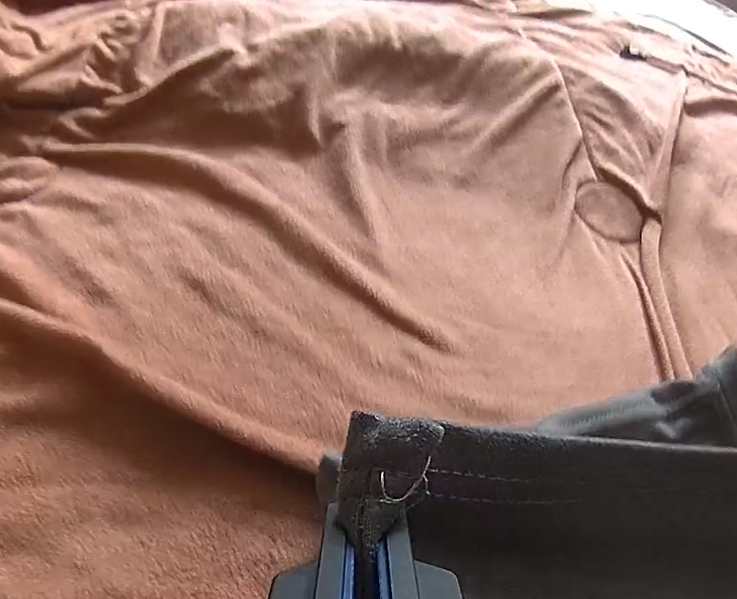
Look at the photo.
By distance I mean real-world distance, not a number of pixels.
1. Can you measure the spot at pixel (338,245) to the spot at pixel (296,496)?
about 14 centimetres
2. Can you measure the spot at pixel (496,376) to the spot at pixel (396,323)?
about 5 centimetres
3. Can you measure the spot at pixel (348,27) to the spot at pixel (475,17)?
about 18 centimetres
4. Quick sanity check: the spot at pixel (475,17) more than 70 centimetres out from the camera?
no
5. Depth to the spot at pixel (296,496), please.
about 19 centimetres
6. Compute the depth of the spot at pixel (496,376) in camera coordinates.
about 24 centimetres
